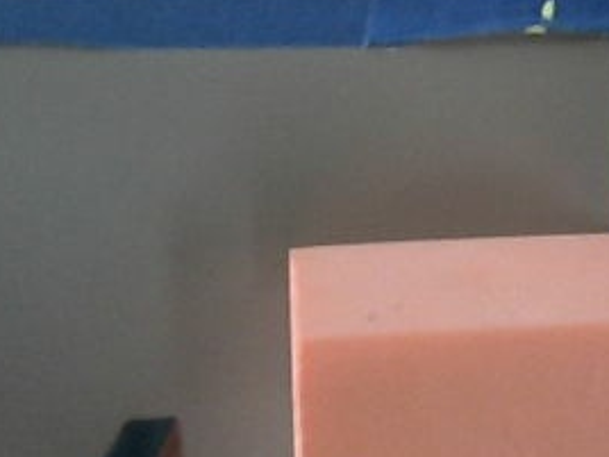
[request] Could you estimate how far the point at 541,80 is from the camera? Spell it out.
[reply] Eighteen centimetres
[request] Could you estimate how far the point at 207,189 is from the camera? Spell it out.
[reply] Nineteen centimetres
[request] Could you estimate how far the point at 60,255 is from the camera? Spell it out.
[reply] Nineteen centimetres
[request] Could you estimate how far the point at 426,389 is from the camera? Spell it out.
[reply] Thirteen centimetres
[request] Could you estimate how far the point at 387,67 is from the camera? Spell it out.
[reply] Eighteen centimetres
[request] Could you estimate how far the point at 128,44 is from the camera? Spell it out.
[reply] Eighteen centimetres
